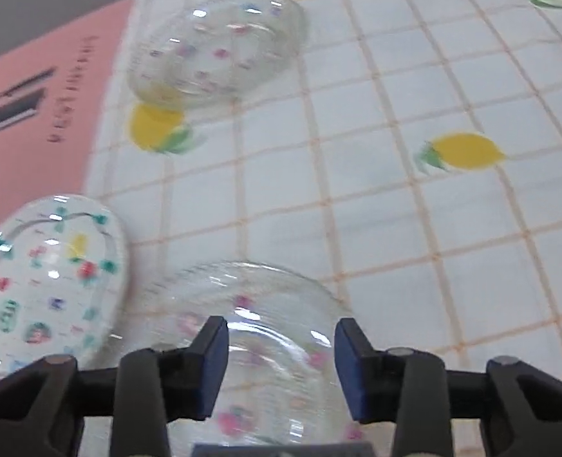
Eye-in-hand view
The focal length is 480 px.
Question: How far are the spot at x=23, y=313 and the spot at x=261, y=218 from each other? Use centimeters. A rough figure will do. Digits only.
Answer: 17

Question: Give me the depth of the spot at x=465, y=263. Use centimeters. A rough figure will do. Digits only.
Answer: 23

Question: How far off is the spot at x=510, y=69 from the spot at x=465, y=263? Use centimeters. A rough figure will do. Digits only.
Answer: 16

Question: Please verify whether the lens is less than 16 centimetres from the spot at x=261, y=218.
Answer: no

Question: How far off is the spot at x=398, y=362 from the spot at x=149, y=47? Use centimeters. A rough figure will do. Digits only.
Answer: 38

